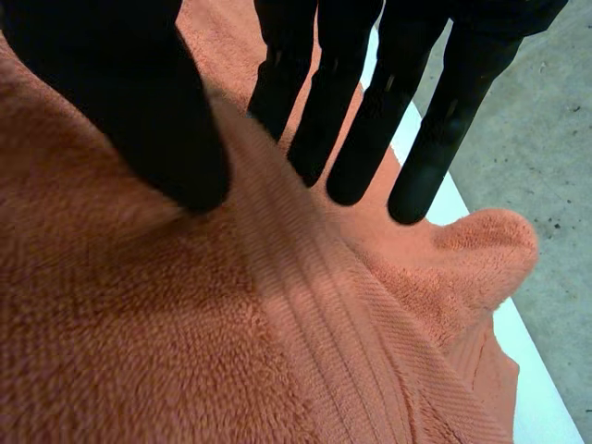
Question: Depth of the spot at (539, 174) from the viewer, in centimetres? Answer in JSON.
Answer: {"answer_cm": 42.7}

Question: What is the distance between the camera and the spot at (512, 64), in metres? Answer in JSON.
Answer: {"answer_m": 0.457}

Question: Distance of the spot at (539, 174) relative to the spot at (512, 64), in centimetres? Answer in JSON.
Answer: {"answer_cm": 14.7}

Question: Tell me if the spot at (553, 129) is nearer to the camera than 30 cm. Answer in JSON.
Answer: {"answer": false}

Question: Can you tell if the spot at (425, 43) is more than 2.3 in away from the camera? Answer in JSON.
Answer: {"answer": true}

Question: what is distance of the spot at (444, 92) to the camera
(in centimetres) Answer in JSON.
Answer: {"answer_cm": 11.1}

